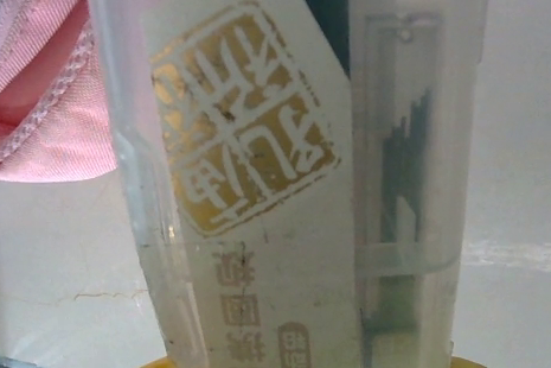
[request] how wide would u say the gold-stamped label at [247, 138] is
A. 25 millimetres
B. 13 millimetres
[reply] A
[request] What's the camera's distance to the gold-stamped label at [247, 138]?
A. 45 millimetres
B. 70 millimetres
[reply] B
